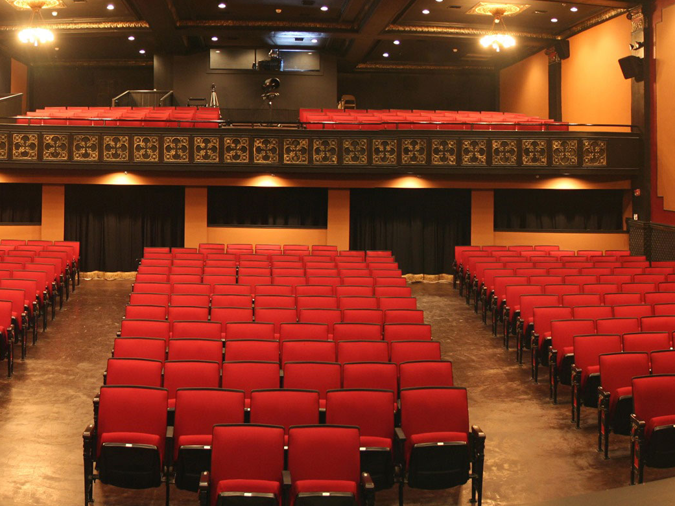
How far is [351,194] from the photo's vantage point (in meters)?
14.6

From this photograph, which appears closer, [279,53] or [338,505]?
[338,505]

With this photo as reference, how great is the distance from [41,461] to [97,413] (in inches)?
38.1

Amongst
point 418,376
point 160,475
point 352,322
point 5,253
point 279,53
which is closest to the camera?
point 160,475

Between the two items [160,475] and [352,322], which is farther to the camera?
[352,322]

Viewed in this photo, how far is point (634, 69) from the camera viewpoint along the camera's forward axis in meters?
13.4

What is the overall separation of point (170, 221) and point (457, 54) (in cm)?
1050

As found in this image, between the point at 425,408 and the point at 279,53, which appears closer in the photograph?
the point at 425,408

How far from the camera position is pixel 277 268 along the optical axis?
984 centimetres

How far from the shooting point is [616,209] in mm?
14964

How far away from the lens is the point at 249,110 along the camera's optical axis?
52.3 feet

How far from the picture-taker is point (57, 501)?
4.41 m

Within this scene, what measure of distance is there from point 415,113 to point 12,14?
1066 cm

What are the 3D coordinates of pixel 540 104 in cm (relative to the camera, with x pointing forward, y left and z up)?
(1823, -560, 417)

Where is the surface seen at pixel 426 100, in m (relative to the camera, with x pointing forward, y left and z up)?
(21.69, -2.98, 5.18)

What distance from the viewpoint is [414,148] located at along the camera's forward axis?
44.4ft

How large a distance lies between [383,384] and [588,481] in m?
1.69

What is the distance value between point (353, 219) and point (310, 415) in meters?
10.4

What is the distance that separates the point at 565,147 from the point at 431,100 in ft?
28.2

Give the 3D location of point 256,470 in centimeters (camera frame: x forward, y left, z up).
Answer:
(383, 49, -128)

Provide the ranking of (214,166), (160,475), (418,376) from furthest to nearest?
(214,166)
(418,376)
(160,475)

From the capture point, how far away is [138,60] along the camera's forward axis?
63.7 feet

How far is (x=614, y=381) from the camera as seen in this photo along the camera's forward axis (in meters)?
5.76
